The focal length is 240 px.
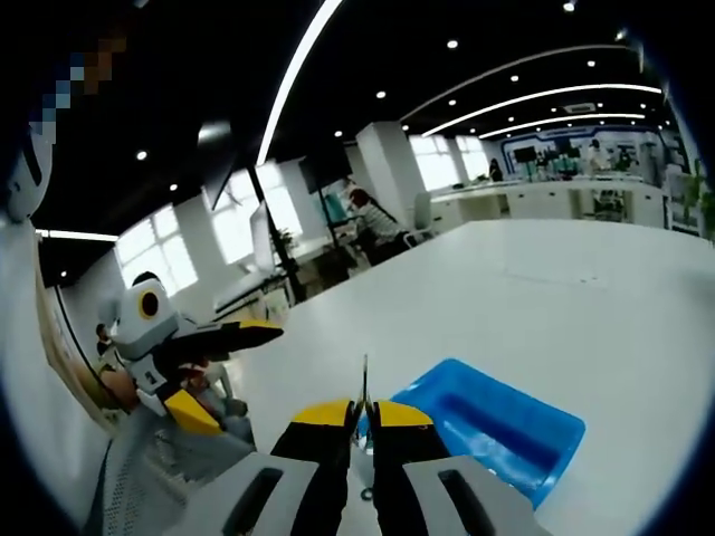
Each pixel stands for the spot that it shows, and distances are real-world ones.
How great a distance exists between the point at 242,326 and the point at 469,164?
22.645 ft

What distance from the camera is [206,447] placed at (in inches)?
7.22

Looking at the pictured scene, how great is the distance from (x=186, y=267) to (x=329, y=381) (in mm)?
4126

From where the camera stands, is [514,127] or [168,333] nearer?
[168,333]

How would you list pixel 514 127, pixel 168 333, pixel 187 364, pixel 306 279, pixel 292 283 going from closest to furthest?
pixel 168 333 < pixel 187 364 < pixel 292 283 < pixel 306 279 < pixel 514 127

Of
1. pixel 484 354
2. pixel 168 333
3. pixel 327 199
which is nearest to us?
pixel 168 333

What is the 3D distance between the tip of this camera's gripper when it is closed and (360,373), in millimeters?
225

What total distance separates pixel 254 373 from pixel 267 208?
606 millimetres

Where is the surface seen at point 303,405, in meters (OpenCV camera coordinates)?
(-0.083, 0.172, 0.305)

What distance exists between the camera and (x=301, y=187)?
13.192ft

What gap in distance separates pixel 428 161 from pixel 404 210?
2089 mm

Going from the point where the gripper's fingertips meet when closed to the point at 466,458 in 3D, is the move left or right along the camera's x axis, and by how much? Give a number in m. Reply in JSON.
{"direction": "right", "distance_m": 0.027}

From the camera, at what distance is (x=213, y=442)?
7.80 inches

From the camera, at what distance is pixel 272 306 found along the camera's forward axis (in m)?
0.631

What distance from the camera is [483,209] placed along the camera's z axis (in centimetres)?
298.1

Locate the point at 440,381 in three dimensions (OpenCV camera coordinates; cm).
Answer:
(8.5, 10.0, 22.8)

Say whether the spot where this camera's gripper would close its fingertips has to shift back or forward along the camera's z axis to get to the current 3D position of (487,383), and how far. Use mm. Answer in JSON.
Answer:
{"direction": "forward", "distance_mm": 58}

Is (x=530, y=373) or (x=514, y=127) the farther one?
(x=514, y=127)

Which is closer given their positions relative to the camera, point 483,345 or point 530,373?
point 530,373

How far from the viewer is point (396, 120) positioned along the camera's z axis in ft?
11.806

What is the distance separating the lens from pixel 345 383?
1.078 feet

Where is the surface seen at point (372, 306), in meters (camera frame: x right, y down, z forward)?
(0.028, 0.045, 0.552)

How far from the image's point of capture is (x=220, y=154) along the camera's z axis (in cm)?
57.8

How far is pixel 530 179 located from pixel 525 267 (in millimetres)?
5186

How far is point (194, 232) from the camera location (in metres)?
3.225

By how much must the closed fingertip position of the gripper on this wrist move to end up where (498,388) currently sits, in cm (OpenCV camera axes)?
(11.9, 2.8, 4.5)

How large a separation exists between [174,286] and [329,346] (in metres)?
4.133
